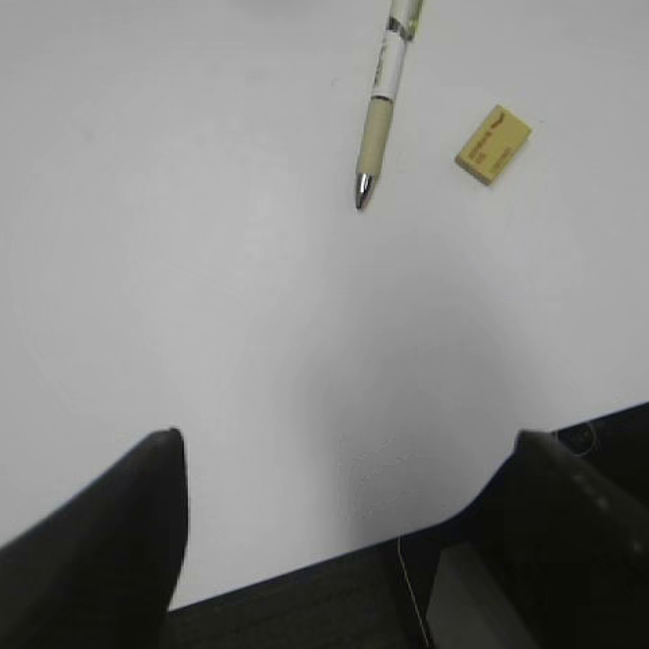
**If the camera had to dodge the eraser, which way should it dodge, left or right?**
Left

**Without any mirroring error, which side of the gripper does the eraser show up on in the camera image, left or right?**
Right

